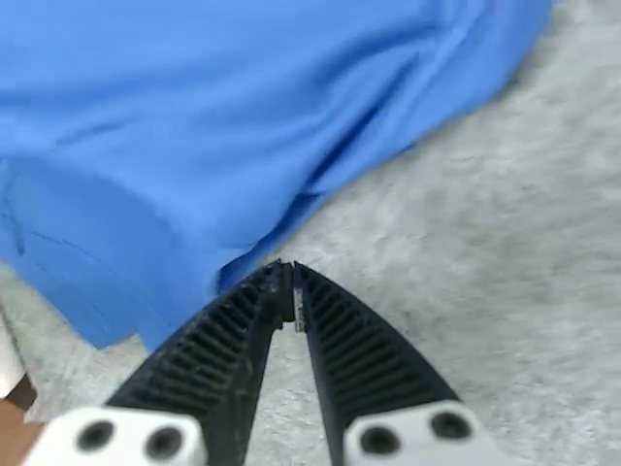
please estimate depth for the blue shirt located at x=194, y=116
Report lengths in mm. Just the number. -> 158
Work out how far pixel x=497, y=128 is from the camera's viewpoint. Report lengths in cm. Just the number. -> 14
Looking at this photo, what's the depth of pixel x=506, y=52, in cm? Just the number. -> 13
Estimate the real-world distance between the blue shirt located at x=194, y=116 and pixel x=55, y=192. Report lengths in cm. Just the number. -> 8
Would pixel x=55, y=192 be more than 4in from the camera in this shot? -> Yes
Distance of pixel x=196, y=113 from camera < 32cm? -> Yes
